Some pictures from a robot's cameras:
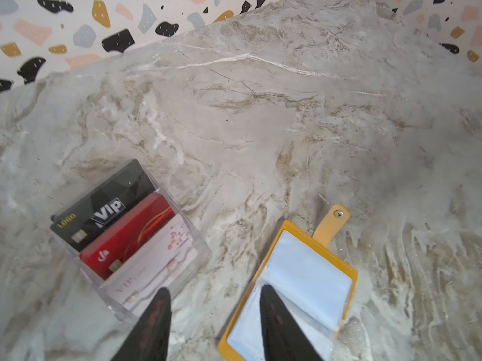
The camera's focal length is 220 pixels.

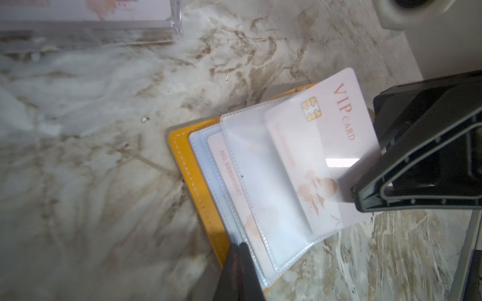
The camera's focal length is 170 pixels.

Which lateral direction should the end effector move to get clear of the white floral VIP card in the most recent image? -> left
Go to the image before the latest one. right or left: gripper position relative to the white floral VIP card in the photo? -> right
